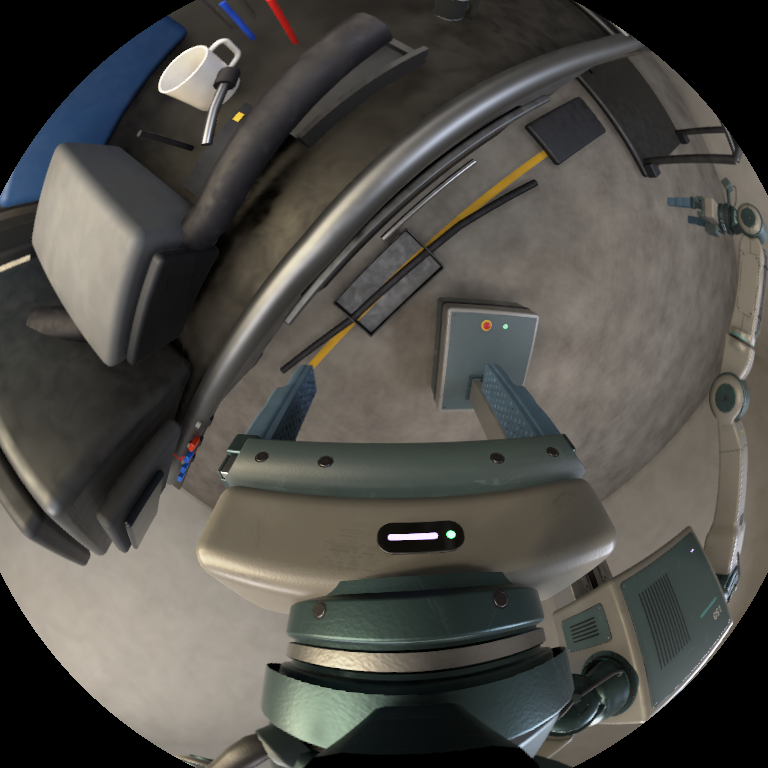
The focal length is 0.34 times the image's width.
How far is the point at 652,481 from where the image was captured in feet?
5.945

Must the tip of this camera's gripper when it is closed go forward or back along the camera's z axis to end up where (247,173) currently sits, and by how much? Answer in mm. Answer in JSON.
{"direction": "forward", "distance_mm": 52}

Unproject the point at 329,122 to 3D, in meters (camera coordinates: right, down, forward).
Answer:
(-0.080, -0.383, 0.232)

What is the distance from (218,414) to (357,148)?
185.3 cm

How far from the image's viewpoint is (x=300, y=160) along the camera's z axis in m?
0.277

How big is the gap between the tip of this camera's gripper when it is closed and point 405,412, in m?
1.401

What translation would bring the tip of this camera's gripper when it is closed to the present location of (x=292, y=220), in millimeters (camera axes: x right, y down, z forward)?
(-153, -251, 165)

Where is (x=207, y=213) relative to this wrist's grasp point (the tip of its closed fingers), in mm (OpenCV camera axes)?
(-242, -220, 66)

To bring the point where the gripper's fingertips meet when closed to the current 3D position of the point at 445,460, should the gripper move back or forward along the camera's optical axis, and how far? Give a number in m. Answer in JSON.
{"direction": "back", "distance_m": 0.093}

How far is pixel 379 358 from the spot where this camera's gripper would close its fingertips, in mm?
1218

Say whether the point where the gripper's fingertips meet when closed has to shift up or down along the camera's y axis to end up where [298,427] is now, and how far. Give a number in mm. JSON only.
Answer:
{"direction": "down", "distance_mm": 27}

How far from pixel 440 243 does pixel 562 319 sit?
0.846 metres

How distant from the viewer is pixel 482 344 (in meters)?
1.048

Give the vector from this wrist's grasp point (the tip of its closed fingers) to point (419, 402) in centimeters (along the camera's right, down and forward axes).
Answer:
(19.9, 11.3, 134.7)

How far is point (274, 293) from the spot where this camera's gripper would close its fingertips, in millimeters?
270

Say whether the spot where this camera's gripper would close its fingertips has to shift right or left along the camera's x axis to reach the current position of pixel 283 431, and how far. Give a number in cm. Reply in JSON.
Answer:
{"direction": "left", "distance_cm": 5.6}

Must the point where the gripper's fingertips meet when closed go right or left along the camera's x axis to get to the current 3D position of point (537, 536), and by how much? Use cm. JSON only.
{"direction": "right", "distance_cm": 2.5}

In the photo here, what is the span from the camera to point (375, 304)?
4.010 ft

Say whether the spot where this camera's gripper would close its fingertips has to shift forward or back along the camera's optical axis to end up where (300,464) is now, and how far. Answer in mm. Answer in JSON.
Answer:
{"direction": "back", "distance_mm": 94}

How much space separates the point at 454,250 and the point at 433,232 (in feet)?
0.434
